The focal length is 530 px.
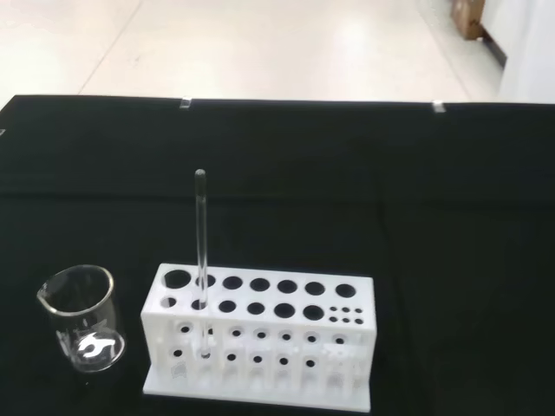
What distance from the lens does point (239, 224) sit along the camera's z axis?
2.486ft

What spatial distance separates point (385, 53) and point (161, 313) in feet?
7.483

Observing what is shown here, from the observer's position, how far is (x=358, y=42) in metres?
2.644

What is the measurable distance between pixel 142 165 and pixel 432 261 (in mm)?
480

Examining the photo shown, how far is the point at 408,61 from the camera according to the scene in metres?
2.464

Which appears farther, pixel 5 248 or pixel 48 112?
pixel 48 112

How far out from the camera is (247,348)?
20.99 inches

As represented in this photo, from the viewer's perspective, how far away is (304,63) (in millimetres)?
2448

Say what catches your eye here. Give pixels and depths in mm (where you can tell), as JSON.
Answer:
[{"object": "glass rod", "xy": [201, 251]}, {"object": "small clear beaker", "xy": [82, 319]}, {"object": "white test tube rack", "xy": [260, 343], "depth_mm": 526}]

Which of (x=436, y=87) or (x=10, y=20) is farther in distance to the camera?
(x=10, y=20)

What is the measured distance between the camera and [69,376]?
1.839ft

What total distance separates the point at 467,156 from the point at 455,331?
1.272ft

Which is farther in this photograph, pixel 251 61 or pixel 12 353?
pixel 251 61

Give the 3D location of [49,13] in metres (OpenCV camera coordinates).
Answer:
(-1.259, -1.073, 2.932)

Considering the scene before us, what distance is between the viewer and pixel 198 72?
2369 mm

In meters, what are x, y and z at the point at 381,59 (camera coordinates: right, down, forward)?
(0.474, -0.700, 2.488)

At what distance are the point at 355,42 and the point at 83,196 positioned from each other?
6.983ft

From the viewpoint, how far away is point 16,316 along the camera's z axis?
623mm
